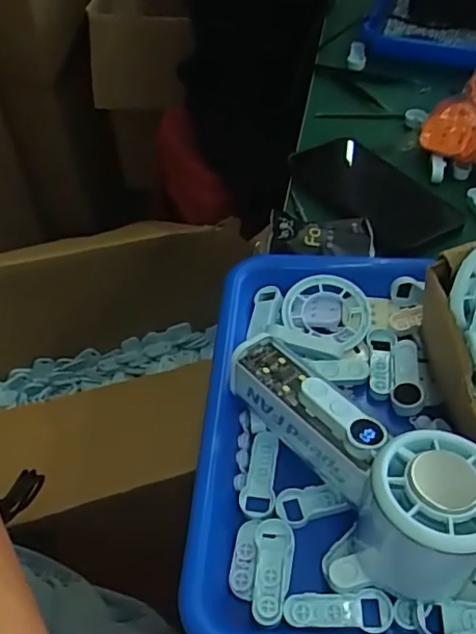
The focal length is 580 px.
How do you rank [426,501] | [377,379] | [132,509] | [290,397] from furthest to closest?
[132,509] > [377,379] > [290,397] > [426,501]

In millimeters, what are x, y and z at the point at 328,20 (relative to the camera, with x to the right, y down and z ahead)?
(112, -364, 723)

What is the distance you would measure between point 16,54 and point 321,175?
38.38 inches

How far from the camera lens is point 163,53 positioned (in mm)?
1080

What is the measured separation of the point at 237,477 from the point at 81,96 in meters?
1.09

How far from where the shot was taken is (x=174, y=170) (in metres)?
1.26

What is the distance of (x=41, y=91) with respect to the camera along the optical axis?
125.3 cm

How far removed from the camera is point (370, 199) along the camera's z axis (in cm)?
48.3

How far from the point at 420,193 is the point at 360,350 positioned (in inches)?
6.86

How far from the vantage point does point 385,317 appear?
0.38 meters

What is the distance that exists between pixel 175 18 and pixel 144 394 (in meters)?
0.72

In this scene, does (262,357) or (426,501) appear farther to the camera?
(262,357)

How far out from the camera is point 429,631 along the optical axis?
251 mm

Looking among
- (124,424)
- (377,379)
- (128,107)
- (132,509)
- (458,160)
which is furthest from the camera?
(128,107)

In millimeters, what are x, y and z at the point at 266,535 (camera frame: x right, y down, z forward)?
(15, 112, 292)

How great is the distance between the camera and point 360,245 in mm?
403

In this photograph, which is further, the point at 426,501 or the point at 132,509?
the point at 132,509

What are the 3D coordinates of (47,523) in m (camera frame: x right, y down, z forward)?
(-0.164, 0.177, 0.493)

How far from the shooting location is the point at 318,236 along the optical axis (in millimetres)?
398

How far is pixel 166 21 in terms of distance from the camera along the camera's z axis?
3.382ft

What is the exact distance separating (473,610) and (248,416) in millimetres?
148

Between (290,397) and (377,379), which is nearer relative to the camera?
(290,397)

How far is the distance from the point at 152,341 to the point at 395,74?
1.648 feet
